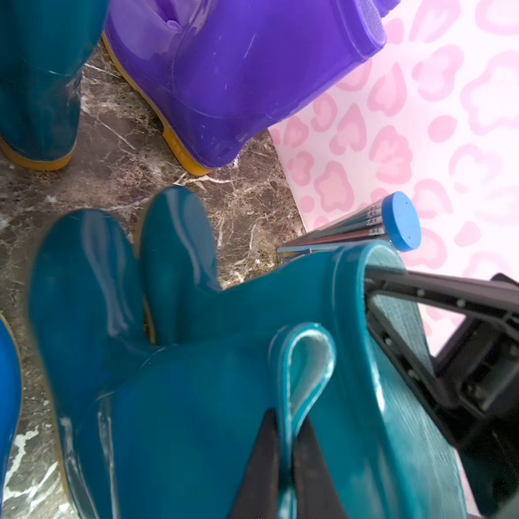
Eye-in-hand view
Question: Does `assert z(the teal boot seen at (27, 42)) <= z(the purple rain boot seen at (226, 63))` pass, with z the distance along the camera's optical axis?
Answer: Yes.

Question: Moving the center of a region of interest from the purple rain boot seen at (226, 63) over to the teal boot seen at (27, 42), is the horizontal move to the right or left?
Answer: Left.

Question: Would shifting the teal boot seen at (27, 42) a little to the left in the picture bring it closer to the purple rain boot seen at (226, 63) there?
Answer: No.

